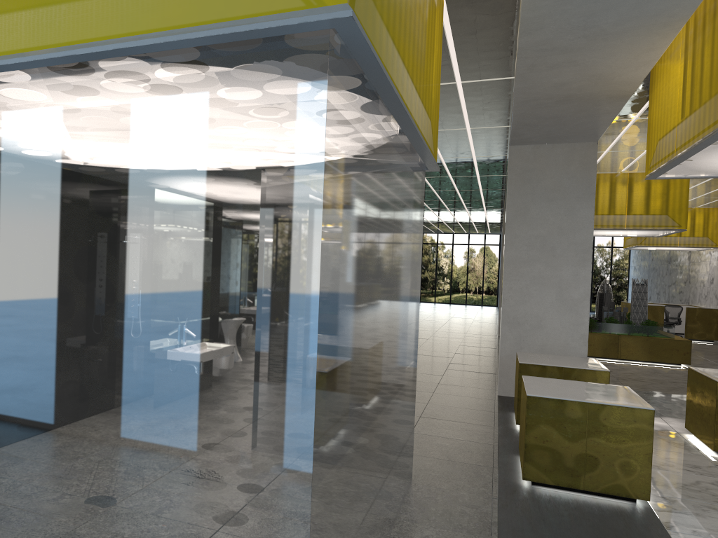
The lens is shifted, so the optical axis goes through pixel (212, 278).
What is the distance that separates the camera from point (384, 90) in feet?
13.7

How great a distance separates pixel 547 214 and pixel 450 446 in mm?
6251

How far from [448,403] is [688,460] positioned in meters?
3.92

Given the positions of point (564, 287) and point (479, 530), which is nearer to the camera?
point (479, 530)

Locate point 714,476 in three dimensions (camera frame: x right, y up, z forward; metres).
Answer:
(6.72, -2.66, 8.05)

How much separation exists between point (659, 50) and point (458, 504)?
5.91 m

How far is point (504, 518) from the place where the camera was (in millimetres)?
6372

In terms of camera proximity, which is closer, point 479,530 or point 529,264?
point 479,530

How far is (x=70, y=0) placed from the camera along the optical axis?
378 cm

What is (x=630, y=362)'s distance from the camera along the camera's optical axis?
1882 centimetres

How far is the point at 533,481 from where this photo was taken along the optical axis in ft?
23.8

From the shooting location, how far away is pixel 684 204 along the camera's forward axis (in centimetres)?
1784

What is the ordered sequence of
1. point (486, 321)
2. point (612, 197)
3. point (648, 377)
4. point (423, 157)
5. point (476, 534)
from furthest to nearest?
1. point (486, 321)
2. point (612, 197)
3. point (648, 377)
4. point (423, 157)
5. point (476, 534)

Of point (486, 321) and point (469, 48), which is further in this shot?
point (486, 321)

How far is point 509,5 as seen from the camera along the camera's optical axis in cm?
732

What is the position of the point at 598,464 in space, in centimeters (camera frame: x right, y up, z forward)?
(447, -217, 697)

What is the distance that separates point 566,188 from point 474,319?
23.2 metres

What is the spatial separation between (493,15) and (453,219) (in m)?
31.3

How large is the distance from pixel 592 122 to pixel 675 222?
10.3 m

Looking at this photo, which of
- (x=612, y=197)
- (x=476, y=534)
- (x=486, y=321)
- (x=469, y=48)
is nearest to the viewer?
(x=476, y=534)

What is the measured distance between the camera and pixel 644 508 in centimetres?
682

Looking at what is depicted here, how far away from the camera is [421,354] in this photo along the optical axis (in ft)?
62.0

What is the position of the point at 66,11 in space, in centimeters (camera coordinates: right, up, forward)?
(-93, 169, 380)
